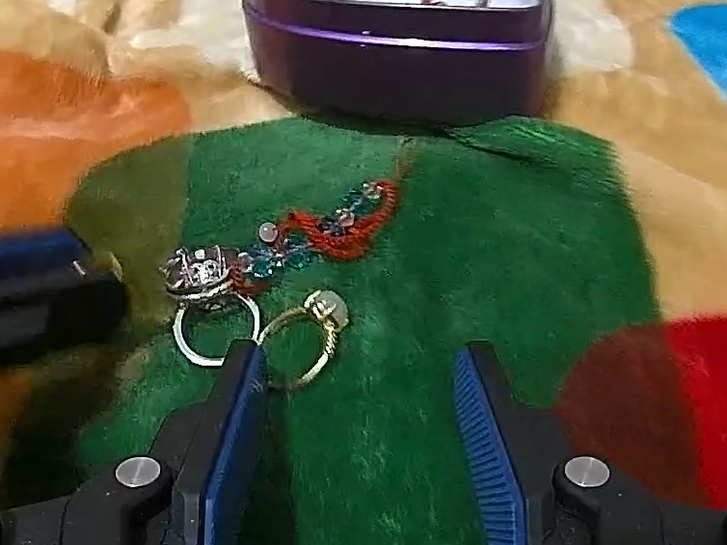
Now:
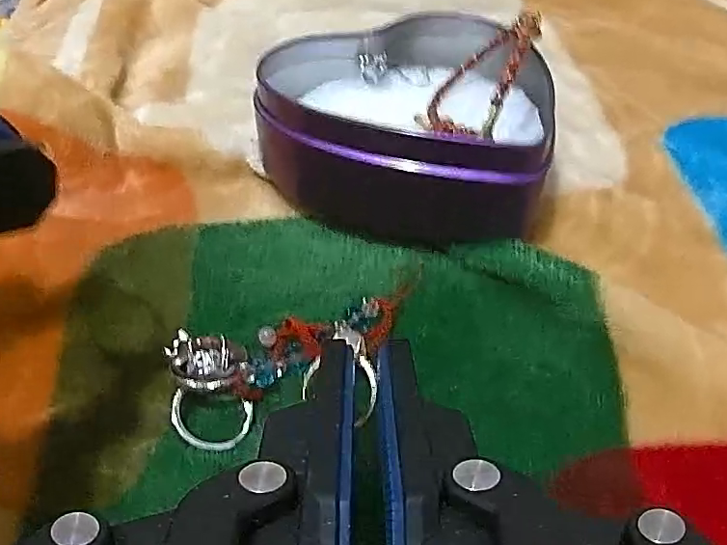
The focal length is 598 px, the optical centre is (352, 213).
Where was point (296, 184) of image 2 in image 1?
[290, 80]
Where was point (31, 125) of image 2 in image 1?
[23, 61]
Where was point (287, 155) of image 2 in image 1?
[279, 51]
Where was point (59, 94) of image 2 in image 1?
[51, 29]
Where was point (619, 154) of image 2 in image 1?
[624, 38]
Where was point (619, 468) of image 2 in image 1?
[652, 341]
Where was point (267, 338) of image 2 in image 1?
[267, 233]
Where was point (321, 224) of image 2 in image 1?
[318, 120]
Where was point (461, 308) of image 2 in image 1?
[468, 186]
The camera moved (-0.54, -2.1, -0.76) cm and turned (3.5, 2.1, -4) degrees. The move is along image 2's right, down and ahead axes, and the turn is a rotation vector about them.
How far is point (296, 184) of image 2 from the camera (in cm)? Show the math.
In image 1: (290, 80)
Lens distortion: small
With the camera's turn undone = (290, 80) rotated by (-3.5, -2.1, 4) degrees = (277, 113)
Disparity in y = 113 - 184 = -71 px
Pixels from centre = 113 - 213 = -100 px
Depth = (focal length × move down - pixels from centre × move ahead) / disparity = (598 × (-2.1) - (-100) × (-0.76)) / (-71) = (-1255.8 - 76) / (-71) = -1331.8 / (-71) = 18.8 cm
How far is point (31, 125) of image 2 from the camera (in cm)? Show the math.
In image 1: (23, 61)
Lens distortion: too large to triangulate
Depth ≈ 20.2 cm
